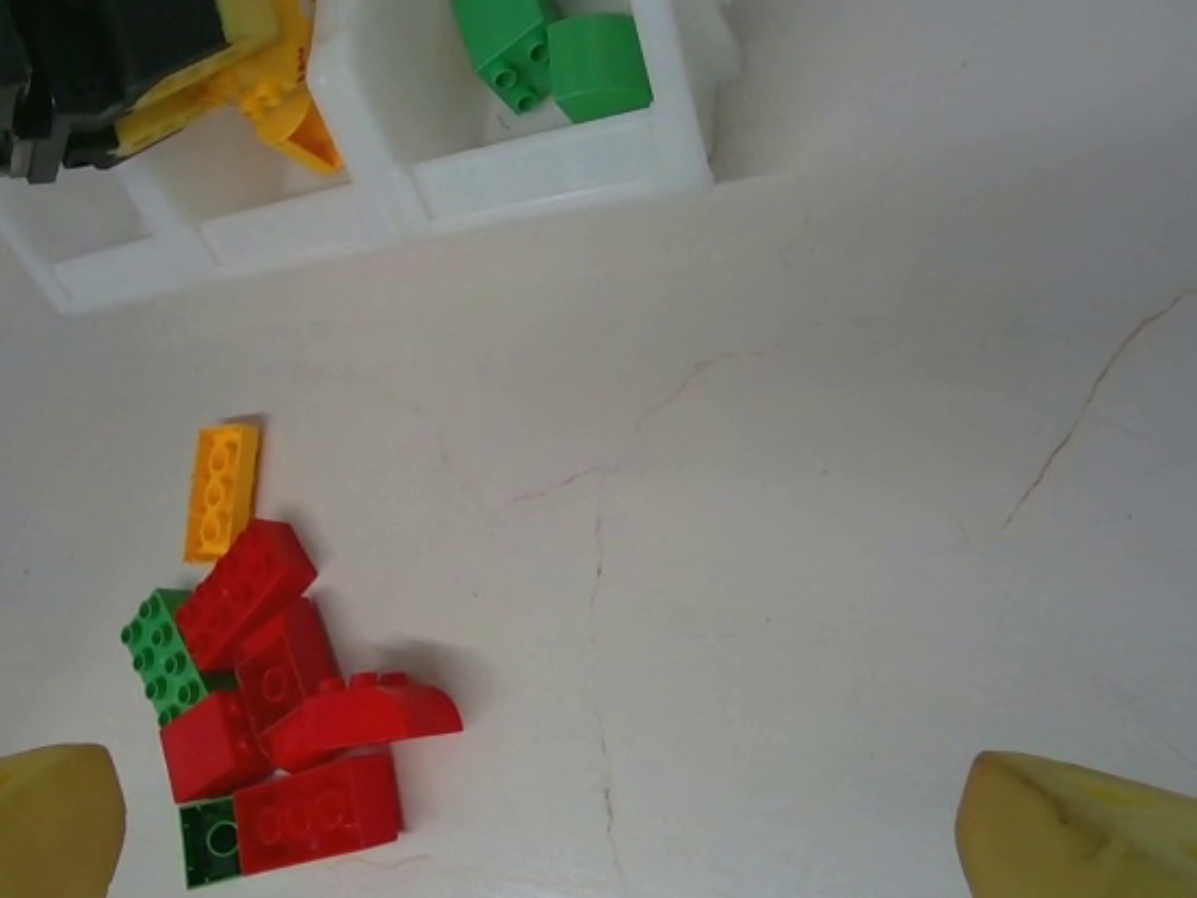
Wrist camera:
[request] Looking at the green brick at pixel [208, 823] and the red lego at pixel [332, 810], which would measure shorter in length if you took a ruler to it? Return JSON.
[reply] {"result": "green brick"}
[request] How far should the red lego at pixel [332, 810] move left/right, up/down and forward/back, in the camera's frame, to reach where the yellow plastic brick at pixel [226, 449] is? Use inches. Positive means right and down and forward. Return JSON.
[reply] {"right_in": -2.6, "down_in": -5.2, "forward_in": 3.1}
[request] If the red lego at pixel [332, 810] had to go to where the green brick at pixel [208, 823] is, what would the move be in the camera's left/right, up/down and forward/back directions? Use inches. Positive means right and down and forward. Return JSON.
[reply] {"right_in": -2.2, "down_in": 0.7, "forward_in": 1.2}
